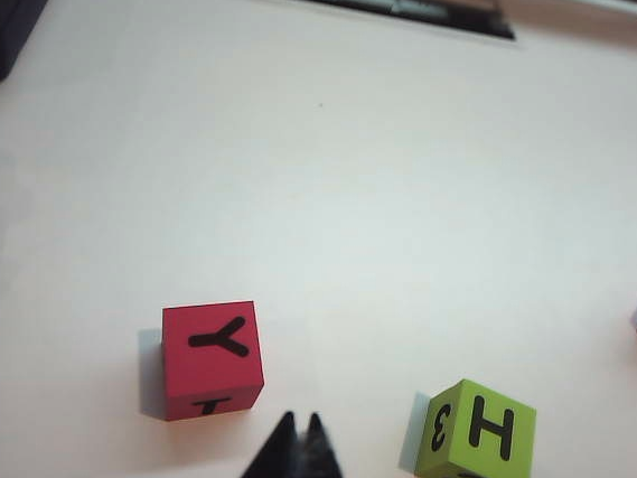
Mirror the photo across its vertical centre line. From the red block seen at <212, 350>, which way is the green block seen at <478, 436> now, right or left?
Left.
Shove the green block seen at <478, 436> away from the red block seen at <212, 350>: does it go right or left in this picture?
Right.
If the items were listed from top to bottom as they appear in the image, would the red block seen at <212, 350> come after the green block seen at <478, 436>?
No.
